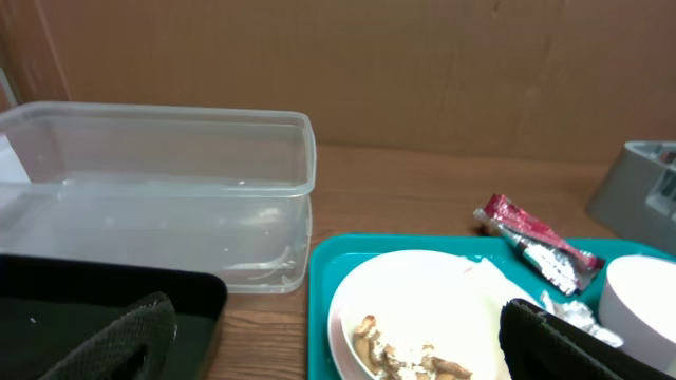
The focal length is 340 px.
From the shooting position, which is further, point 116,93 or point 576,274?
point 116,93

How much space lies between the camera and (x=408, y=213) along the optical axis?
0.445 metres

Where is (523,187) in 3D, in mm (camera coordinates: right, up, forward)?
(291, 6, 538)

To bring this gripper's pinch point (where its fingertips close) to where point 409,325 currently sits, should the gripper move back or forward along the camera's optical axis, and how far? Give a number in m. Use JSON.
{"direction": "forward", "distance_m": 0.177}

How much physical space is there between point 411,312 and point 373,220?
0.152 m

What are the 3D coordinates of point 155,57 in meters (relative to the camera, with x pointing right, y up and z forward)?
(-0.294, 0.214, 0.546)

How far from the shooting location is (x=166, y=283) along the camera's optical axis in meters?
0.267

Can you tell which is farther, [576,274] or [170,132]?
[170,132]

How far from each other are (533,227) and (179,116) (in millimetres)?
425

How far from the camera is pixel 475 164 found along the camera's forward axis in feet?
1.968

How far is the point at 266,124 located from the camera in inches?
16.42

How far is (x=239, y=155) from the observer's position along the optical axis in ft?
1.440

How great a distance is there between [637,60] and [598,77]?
59 mm

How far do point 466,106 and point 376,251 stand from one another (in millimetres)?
352

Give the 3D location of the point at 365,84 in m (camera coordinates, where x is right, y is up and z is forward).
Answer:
(0.045, 0.176, 0.568)

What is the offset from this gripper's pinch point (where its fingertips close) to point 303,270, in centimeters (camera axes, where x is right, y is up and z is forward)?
(-3.3, -4.2, 23.3)

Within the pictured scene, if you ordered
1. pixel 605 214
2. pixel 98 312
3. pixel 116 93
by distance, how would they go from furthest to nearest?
1. pixel 116 93
2. pixel 605 214
3. pixel 98 312

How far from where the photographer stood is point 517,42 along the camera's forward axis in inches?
21.00

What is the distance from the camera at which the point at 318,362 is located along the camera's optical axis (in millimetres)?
249

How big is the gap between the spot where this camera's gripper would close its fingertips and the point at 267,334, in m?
0.205

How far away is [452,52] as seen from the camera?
1.776 feet

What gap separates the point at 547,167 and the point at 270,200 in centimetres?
55.0

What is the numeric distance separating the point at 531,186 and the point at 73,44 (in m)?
0.760

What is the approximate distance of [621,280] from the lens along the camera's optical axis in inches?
11.97

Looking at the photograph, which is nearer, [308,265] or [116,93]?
[308,265]

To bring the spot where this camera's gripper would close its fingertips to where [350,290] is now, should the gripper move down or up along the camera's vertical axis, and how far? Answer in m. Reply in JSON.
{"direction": "down", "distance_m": 0.052}

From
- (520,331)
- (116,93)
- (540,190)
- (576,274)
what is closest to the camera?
(520,331)
